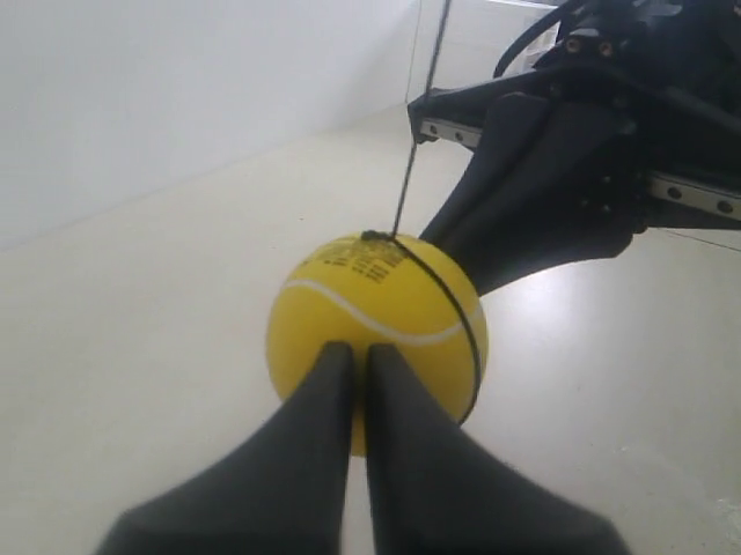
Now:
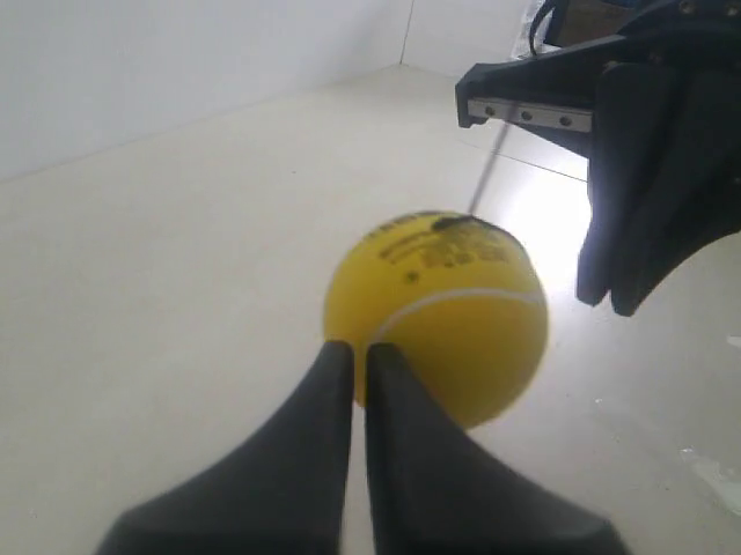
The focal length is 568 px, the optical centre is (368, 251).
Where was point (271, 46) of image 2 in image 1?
[276, 95]
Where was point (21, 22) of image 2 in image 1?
[27, 90]
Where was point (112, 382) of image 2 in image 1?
[118, 452]
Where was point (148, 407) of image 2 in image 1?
[154, 478]
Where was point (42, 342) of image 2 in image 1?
[48, 413]
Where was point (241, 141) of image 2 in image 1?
[249, 190]
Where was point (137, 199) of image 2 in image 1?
[145, 256]
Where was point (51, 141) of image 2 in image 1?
[60, 203]
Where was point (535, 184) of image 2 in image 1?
hidden
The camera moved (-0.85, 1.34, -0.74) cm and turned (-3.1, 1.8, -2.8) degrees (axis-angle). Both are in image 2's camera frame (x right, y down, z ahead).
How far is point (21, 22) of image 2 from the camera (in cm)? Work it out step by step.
Same point in image 1: (27, 90)
Lens distortion: small
Corrected for the turn = (27, 90) rotated by (3.1, -1.8, 2.8) degrees = (5, 35)
Disparity in x = 5 − 21 = -16 px
Pixels from centre = 5 − 368 = -363 px
Depth = (focal length × move right − pixels from centre × move ahead) ÷ disparity = (568 × (-0.85) − (-363) × (-0.74)) ÷ (-16) = (-482.8 − 268.62) ÷ (-16) = -751.42 ÷ (-16) = 47.0 cm
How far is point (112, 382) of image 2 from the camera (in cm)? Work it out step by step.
Same point in image 1: (118, 452)
Lens distortion: small
Corrected for the turn = (118, 452) rotated by (3.1, -1.8, 2.8) degrees = (92, 408)
Disparity in y = 408 − 382 = 26 px
Pixels from centre = 408 − 251 = 157 px
Depth = (focal length × move down − pixels from centre × move ahead) ÷ disparity = (568 × 1.34 − 157 × (-0.74)) ÷ 26 = (761.12 − (-116.18)) ÷ 26 = 877.3 ÷ 26 = 33.7 cm
